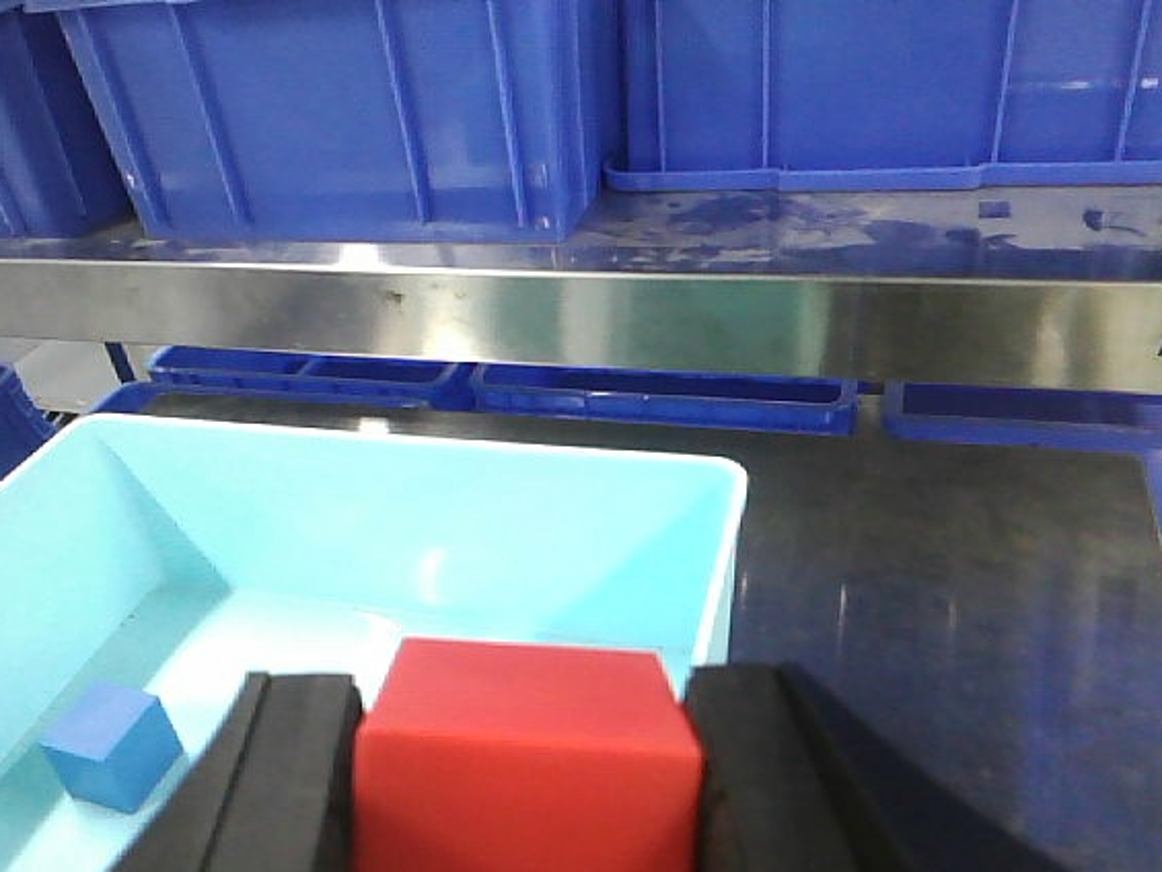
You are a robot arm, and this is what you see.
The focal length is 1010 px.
Would a 10 centimeters gap between the fingers be wide enough for the small blue cube @ <110, 747>? Answer in JSON.
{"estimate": true}
To reach the teal bin @ <480, 469>, which vertical direction in the picture must the red cube @ <529, 805> travel? Answer in JSON.
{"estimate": "up"}
To be at the small blue cube @ <110, 747>, must the red cube @ <529, 805> go farther from the camera or closer to it? Answer in JSON.
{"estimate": "farther"}
Which side of the image would the small blue cube @ <110, 747> move toward on its way to the red cube @ <529, 805>, the left or the right? Answer in JSON.
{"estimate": "right"}
Is the small blue cube @ <110, 747> found to the left or right of the teal bin @ <480, 469> in this wrist-cam image? Answer in JSON.
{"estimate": "left"}
